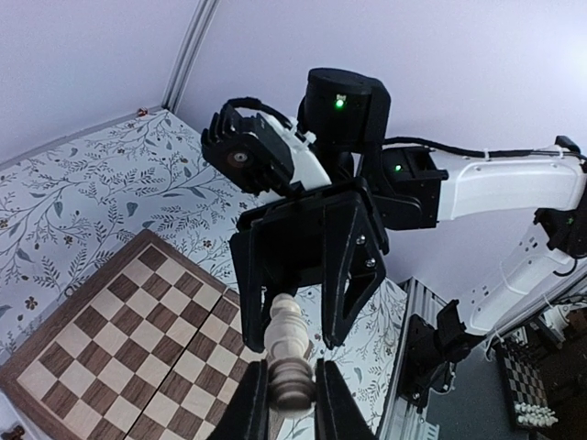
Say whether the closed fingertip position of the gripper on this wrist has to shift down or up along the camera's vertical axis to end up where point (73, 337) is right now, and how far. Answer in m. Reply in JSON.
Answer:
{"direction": "down", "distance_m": 0.079}

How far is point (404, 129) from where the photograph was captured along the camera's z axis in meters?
0.565

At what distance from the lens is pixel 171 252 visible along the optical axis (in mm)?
403

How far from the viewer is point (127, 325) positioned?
12.02 inches

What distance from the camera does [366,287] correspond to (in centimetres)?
19.1

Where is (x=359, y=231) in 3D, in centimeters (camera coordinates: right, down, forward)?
(4.0, 0.9, 18.3)

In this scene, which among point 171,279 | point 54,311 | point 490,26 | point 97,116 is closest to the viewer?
point 54,311

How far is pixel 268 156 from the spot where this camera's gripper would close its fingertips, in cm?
11.4

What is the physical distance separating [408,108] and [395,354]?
45.6 cm

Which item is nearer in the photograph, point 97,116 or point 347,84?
point 347,84

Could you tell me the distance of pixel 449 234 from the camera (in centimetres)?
62.4

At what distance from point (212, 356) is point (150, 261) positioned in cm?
14.5

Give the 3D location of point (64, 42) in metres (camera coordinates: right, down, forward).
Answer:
(-0.353, -0.270, 0.347)

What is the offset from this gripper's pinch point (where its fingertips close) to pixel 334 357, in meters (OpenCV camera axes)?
(0.066, 0.167, 0.349)

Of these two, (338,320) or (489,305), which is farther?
(489,305)

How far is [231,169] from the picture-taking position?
177 mm

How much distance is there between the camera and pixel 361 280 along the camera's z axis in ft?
0.650

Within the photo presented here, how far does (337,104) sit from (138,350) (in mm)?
315

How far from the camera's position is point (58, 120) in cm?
44.0

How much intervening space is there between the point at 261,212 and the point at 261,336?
3.61 inches

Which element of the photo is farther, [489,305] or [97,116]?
[97,116]

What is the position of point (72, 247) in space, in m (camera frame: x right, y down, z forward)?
(-0.295, 0.043, 0.351)

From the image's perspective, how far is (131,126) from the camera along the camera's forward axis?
1.881ft

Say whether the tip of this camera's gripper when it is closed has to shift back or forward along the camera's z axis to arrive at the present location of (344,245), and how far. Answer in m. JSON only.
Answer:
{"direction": "forward", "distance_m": 0.077}

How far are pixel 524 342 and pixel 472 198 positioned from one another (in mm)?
861

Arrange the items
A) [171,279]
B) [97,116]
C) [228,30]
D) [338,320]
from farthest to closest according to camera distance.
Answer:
[228,30], [97,116], [171,279], [338,320]

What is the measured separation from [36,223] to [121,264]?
0.152 meters
